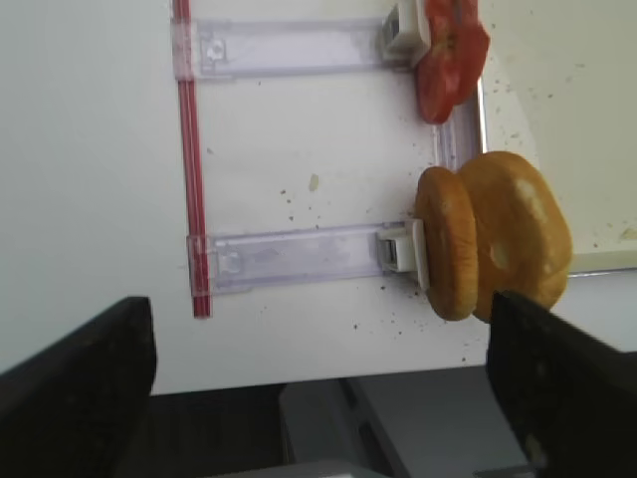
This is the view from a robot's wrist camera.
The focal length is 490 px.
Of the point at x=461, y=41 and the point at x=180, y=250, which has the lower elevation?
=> The point at x=180, y=250.
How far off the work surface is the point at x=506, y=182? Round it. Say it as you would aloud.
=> Eight centimetres.
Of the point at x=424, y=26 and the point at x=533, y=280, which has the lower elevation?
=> The point at x=424, y=26.
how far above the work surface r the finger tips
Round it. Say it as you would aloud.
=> Twenty centimetres.
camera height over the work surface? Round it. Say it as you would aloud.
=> Thirty-two centimetres.
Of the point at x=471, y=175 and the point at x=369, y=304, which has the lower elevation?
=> The point at x=369, y=304.
